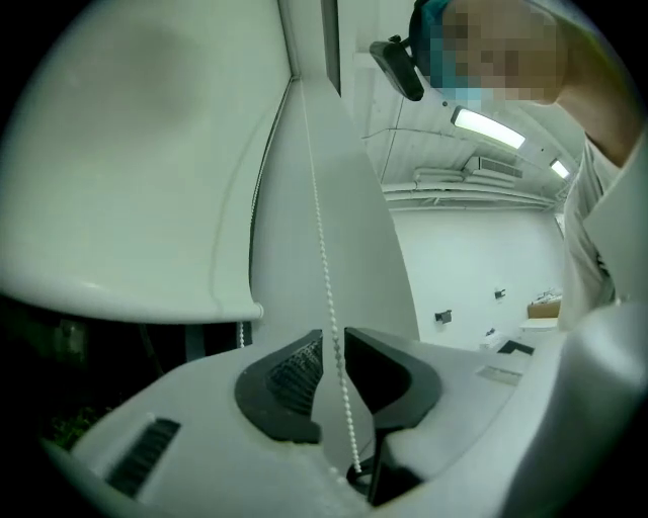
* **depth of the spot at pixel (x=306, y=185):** 0.261 meters
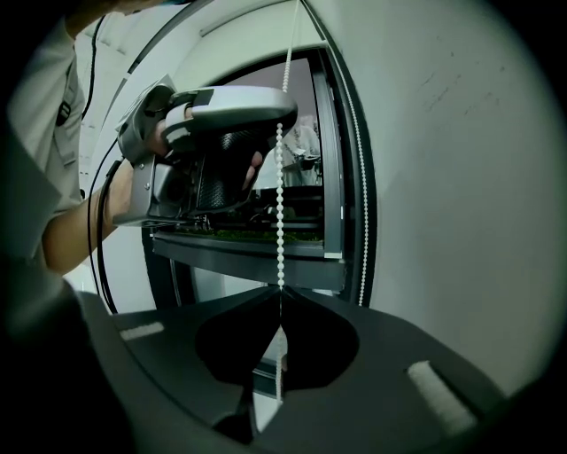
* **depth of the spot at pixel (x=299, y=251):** 0.253 meters
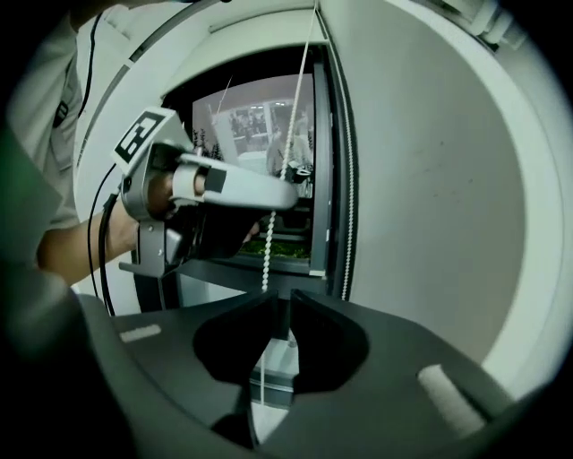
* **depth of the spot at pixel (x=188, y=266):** 0.340 meters
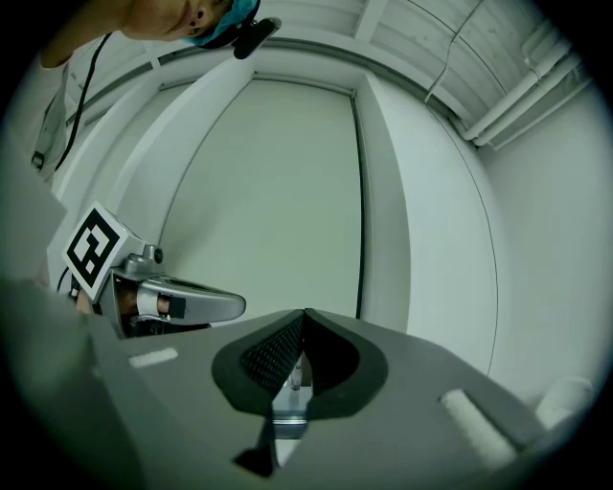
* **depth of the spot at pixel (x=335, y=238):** 0.508 meters
